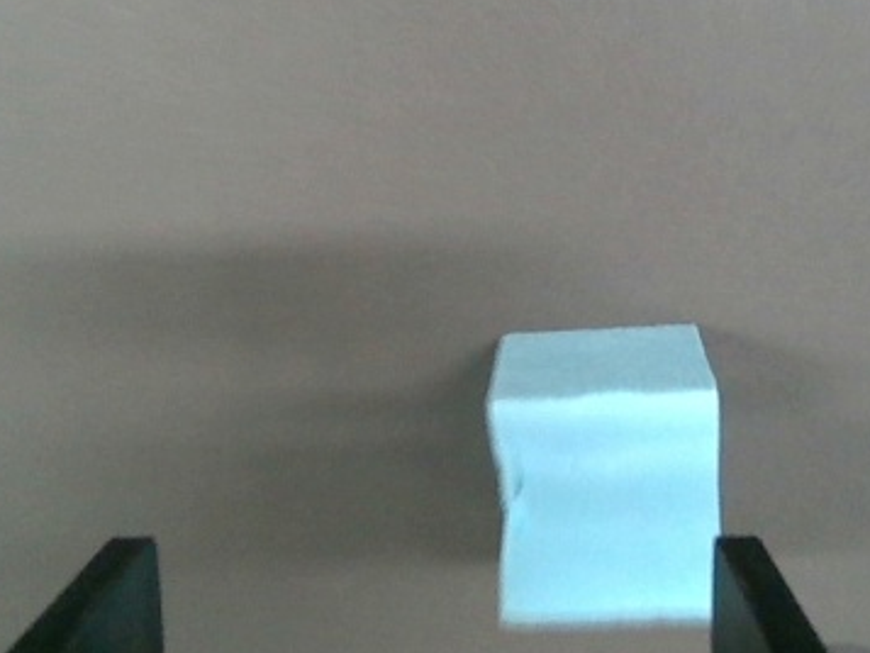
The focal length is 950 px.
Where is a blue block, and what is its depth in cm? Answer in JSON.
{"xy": [605, 439], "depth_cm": 23.4}
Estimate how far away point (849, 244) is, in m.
0.28
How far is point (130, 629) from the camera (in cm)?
14.0
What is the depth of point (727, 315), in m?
0.29
